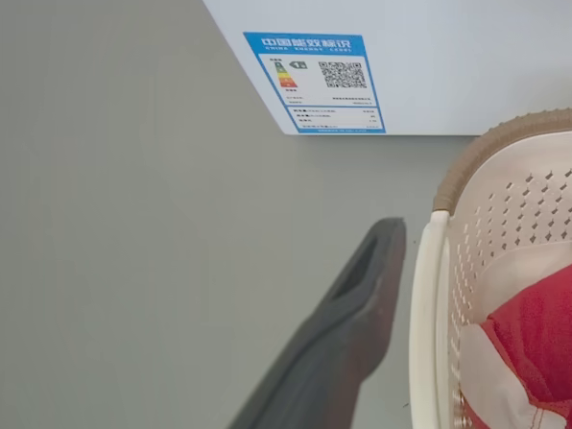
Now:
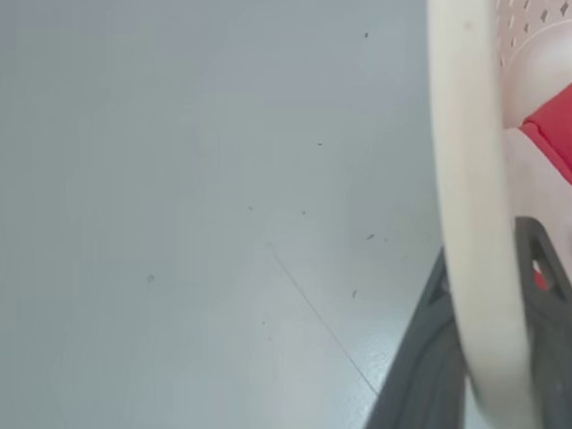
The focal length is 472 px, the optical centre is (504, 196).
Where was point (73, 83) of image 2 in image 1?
[205, 283]
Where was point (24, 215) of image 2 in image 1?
[151, 382]
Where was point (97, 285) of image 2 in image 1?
out of view
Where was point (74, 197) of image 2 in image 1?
[192, 368]
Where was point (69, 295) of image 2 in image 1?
out of view
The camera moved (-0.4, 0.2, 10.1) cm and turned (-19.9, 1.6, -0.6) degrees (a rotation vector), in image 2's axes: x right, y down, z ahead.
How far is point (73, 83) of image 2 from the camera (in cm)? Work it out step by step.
Match in image 1: (205, 283)
Lens distortion: too large to triangulate
Depth by eye ≈ 24.3 cm
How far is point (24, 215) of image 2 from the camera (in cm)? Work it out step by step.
Match in image 1: (151, 382)
Lens distortion: too large to triangulate
Depth by eye ≈ 23.5 cm
